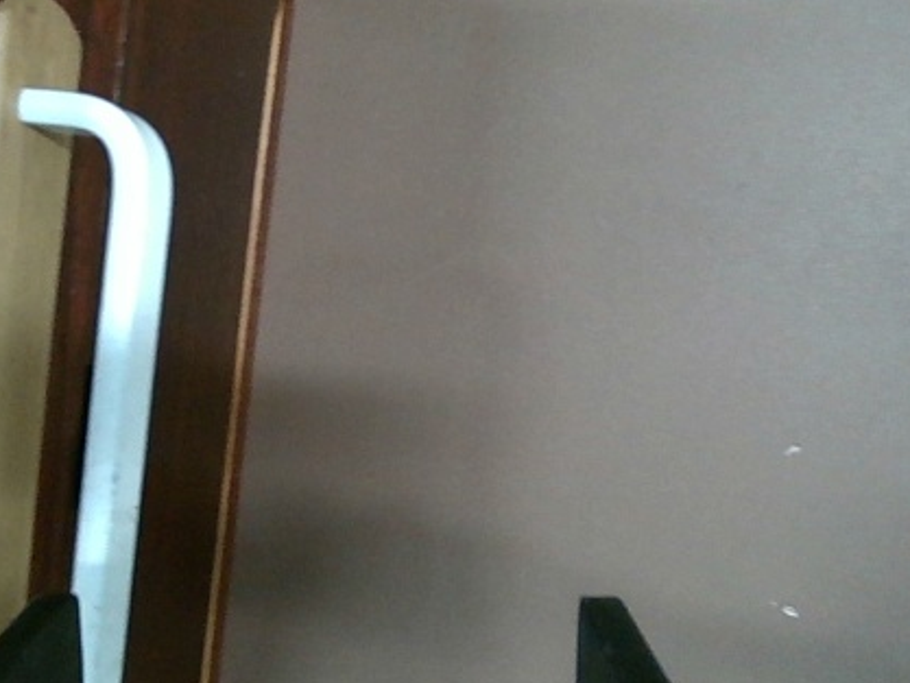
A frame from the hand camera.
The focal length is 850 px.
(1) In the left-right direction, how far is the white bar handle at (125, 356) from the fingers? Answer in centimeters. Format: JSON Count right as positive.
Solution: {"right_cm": -4.2}
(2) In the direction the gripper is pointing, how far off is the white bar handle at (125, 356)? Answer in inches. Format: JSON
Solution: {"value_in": 0.6}
